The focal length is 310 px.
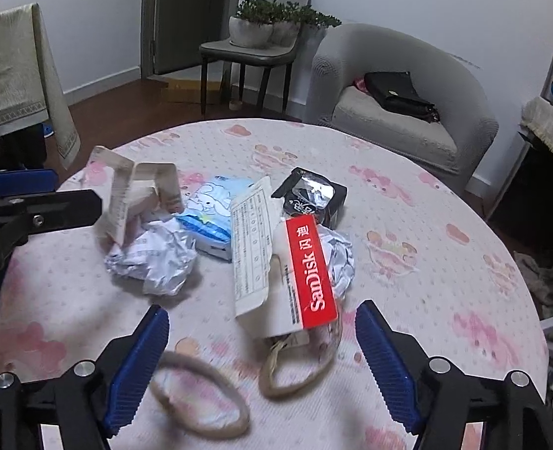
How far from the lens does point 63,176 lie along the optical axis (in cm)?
104.8

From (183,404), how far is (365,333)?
0.334 ft

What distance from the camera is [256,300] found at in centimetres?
12.4

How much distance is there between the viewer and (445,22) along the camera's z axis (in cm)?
106.7

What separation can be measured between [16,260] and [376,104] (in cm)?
121.3

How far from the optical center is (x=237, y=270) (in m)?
0.140

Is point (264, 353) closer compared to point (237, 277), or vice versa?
point (237, 277)

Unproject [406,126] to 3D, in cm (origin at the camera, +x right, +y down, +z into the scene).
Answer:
(46.5, -34.7, 97.2)

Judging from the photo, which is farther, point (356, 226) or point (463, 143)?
point (463, 143)

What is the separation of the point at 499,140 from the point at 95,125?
2205mm

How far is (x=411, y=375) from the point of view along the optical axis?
0.074 m

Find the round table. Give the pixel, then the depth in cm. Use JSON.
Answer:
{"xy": [434, 247], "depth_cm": 26.1}

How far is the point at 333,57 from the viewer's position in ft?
2.877

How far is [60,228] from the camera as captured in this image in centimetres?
11.5

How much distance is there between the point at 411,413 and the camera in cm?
6.4

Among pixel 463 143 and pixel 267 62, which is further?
pixel 267 62

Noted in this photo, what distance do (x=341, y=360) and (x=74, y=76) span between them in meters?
2.245

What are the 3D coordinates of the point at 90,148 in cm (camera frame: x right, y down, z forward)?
(-88.2, -36.5, 122.5)
